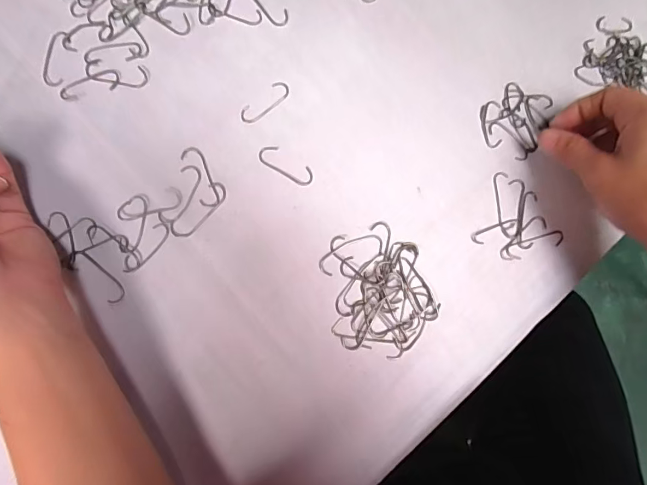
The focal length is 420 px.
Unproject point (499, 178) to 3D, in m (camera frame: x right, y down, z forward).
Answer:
(0.132, -0.048, 0.318)

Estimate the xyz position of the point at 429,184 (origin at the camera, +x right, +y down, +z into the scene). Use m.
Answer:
(0.079, -0.043, 0.316)

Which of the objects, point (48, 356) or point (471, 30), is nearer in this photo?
point (48, 356)

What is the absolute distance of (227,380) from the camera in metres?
0.296

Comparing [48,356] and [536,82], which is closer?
[48,356]

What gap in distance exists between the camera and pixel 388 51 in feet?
1.060

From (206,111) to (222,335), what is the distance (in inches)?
6.48

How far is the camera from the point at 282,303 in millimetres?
303

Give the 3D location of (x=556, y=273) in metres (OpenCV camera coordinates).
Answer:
(0.171, 0.023, 0.311)

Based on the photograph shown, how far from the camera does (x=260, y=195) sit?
31.1 cm

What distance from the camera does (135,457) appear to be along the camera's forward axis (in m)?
0.252

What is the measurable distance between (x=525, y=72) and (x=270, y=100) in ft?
0.644

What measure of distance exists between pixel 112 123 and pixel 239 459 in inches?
10.15

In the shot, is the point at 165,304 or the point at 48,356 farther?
the point at 165,304

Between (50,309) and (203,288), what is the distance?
92 millimetres

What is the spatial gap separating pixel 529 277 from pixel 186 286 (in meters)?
0.249

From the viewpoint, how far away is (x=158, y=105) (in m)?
0.313

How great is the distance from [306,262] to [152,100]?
0.166 meters

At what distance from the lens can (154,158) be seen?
0.308m

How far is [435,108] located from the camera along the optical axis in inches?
12.65

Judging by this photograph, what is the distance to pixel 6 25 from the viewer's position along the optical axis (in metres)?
0.315
